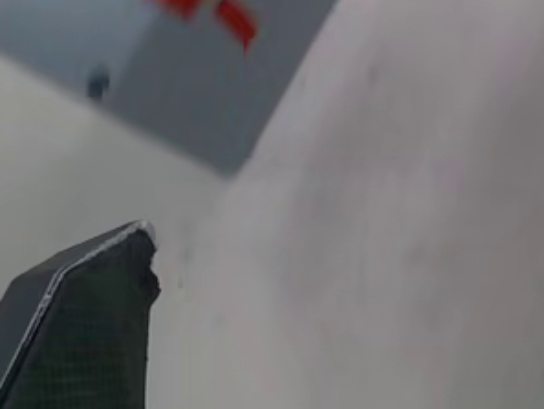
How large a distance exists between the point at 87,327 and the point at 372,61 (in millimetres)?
131

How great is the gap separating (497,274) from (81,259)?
0.104 metres

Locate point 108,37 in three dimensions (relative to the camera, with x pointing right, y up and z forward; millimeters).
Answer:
(-35, 36, 157)

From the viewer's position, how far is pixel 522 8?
7.05 inches

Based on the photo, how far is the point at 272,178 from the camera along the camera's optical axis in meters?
0.194

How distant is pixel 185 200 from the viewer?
0.663 feet

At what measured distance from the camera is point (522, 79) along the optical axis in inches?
6.81

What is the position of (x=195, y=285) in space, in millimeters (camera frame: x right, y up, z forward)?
(-20, -21, 192)

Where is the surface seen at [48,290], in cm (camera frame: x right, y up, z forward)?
(-2.4, -0.9, 8.0)

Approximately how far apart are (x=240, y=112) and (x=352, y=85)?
31 mm

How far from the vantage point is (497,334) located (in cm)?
15.6

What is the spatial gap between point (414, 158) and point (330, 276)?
0.036 meters

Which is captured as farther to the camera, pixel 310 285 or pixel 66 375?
pixel 310 285

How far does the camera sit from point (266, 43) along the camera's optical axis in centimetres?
18.7

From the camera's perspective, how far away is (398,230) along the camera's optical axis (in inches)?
6.86

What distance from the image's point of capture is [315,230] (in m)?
0.183

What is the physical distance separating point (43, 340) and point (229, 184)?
0.125m

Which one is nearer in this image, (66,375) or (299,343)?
(66,375)

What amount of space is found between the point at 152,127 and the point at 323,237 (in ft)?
0.163

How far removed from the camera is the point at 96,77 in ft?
0.509
